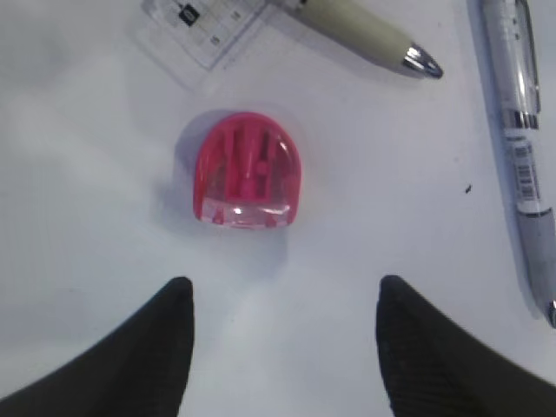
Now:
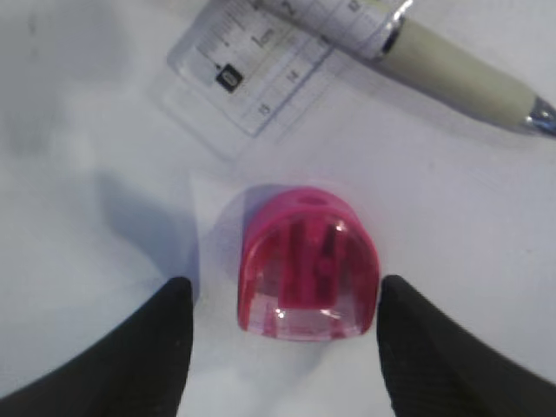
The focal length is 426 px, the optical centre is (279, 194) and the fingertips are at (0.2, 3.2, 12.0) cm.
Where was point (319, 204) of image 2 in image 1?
[256, 115]
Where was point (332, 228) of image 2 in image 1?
[266, 135]
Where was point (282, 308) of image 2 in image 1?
[228, 202]
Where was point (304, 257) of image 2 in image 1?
[244, 159]
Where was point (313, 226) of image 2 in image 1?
[251, 133]
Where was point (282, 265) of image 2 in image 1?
[227, 166]
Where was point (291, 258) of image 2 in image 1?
[234, 160]
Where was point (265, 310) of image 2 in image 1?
[215, 204]
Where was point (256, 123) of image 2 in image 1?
[210, 58]
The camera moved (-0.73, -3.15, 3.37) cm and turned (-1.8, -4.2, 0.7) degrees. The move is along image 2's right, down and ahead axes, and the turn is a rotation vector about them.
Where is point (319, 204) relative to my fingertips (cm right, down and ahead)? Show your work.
Match in image 1: (256, 115)
Lens distortion: small
Without the rotation = (256, 115) rotated by (1.8, 4.2, -0.7) degrees = (286, 101)
Disparity in y = 101 - 204 = -103 px
Pixels from centre = 101 - 194 = -93 px
Depth = (focal length * move down - pixels from centre * move ahead) / disparity = (426 * (-3.15) - (-93) * 3.37) / (-103) = (-1341.9 - (-313.41)) / (-103) = -1028.49 / (-103) = 10.0 cm
Right of the camera = (x - centre x) * depth / focal length = (319 - 279) * 10.0 / 426 = 0.9 cm
Down from the camera = (y - centre y) * depth / focal length = (204 - 194) * 10.0 / 426 = 0.2 cm
Offset = (right, down, depth) - fingertips = (0.9, 0.2, 10.0) - (0.2, 3.2, 12.0) = (0.7, -3.0, -2.0) cm
Would the fingertips close on that exact spot? no
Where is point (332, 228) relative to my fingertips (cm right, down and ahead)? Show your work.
Match in image 1: (266, 135)
Lens distortion: small
Without the rotation = (266, 135) rotated by (1.8, 4.2, -0.7) degrees = (296, 121)
Disparity in y = 121 - 228 = -107 px
Pixels from centre = 121 - 194 = -73 px
Depth = (focal length * move down - pixels from centre * move ahead) / disparity = (426 * (-3.15) - (-73) * 3.37) / (-107) = (-1341.9 - (-246.01)) / (-107) = -1095.89 / (-107) = 10.2 cm
Right of the camera = (x - centre x) * depth / focal length = (332 - 279) * 10.2 / 426 = 1.3 cm
Down from the camera = (y - centre y) * depth / focal length = (228 - 194) * 10.2 / 426 = 0.8 cm
Offset = (right, down, depth) - fingertips = (1.3, 0.8, 10.2) - (0.2, 3.2, 12.0) = (1.1, -2.4, -1.8) cm
Would the fingertips close on that exact spot? no
